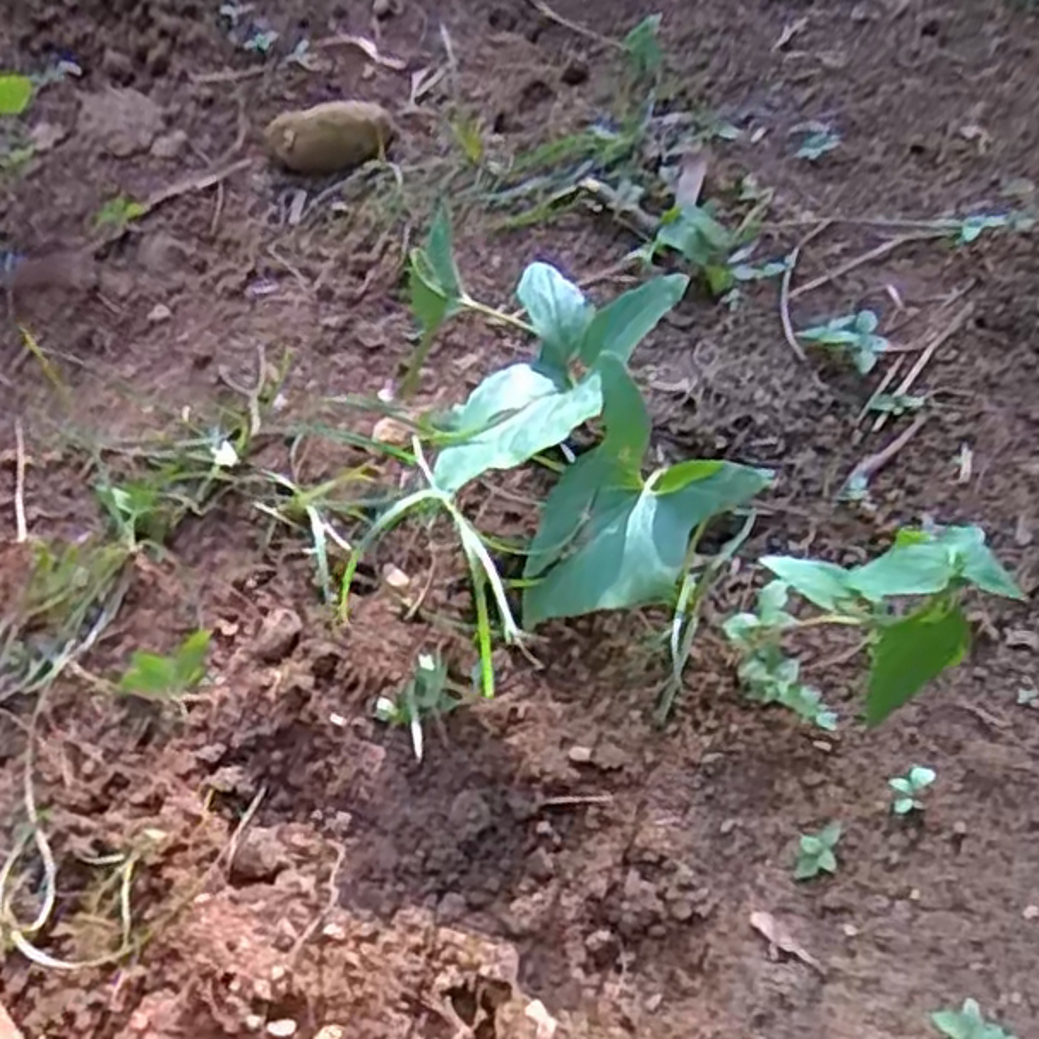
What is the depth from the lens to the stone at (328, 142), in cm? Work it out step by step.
Opposite edges: (268, 153), (392, 122)
Actual size across the view ≈ 7.2 cm
Size in the image = √((392 - 268)² + (153 - 122)²) = 128 px
Focal length ≈ 1070 px
Depth = focal length · actual size / size in the image = 1070 · 7.2 / 128 = 60.2 cm
